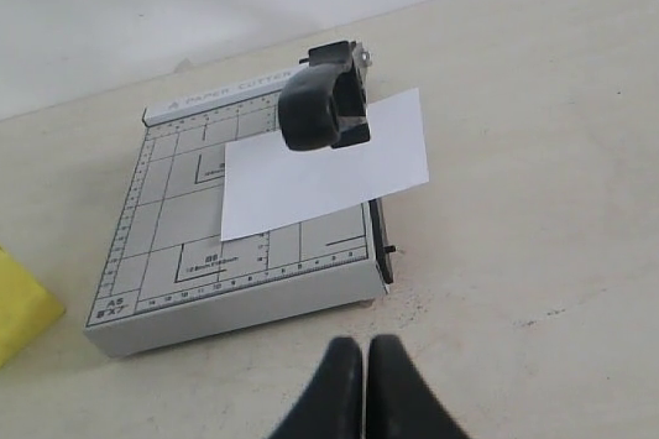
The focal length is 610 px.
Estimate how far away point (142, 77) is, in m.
0.65
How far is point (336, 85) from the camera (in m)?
0.23
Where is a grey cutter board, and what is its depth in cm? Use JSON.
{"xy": [176, 285], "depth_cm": 35.9}
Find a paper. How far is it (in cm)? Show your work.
Pixel: (277, 187)
Edges: (224, 194), (423, 136)
Size in the image = √((423 − 224)² + (194 − 136)²) = 207 px
Physical size ≈ 13.8 cm
Distance from the camera = focal length × physical size ÷ size in the image = 610 × 13.8 ÷ 207 = 40.7 cm
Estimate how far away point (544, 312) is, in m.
0.32
